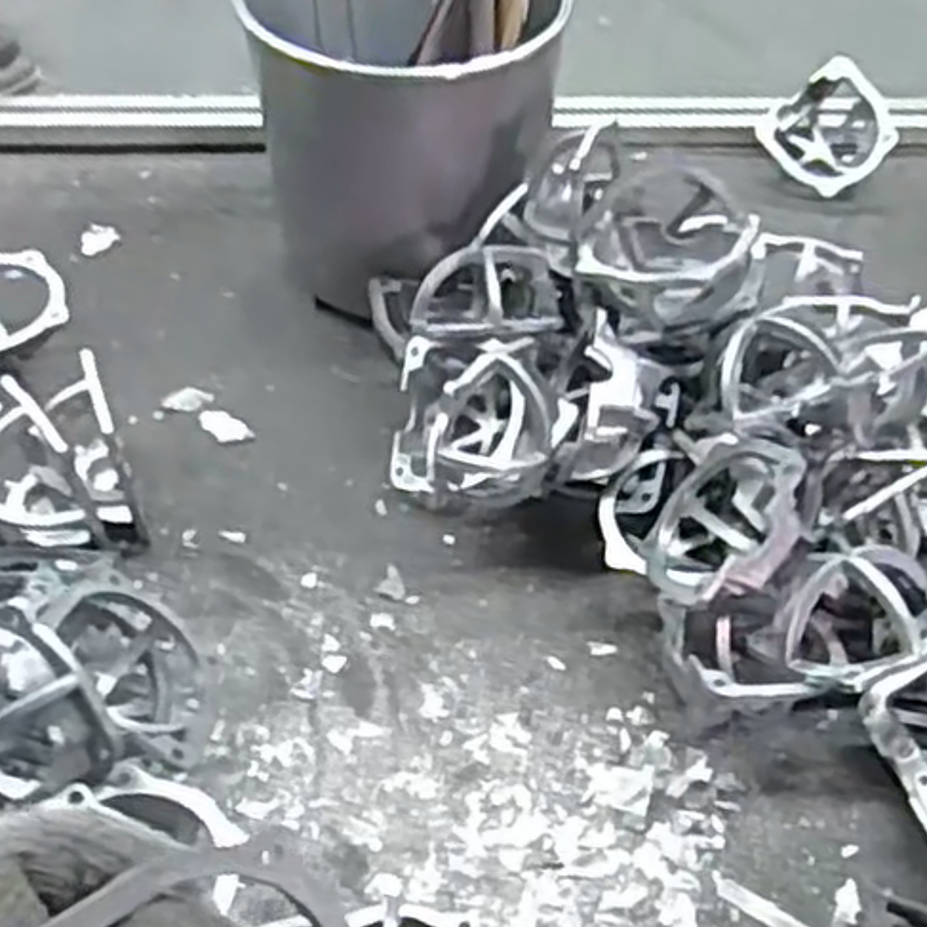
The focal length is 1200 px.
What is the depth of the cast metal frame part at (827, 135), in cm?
86.9
